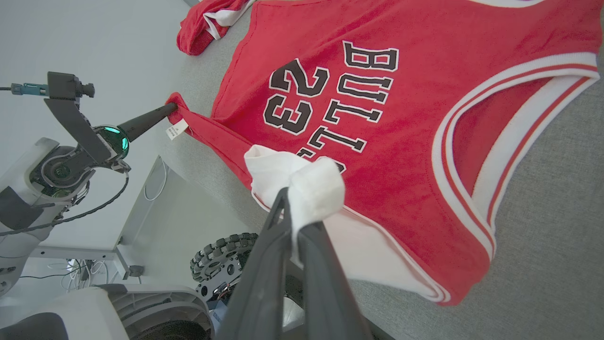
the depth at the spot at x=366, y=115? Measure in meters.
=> Close to 0.233 m.
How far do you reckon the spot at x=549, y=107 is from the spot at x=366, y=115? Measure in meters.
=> I'd say 0.136 m.
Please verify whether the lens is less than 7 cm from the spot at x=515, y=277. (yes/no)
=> No
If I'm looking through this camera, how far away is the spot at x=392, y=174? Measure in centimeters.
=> About 20.7 cm.
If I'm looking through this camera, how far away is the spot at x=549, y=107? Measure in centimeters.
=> I'd estimate 15.9 cm.
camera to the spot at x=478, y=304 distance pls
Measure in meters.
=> That's 0.164 m.
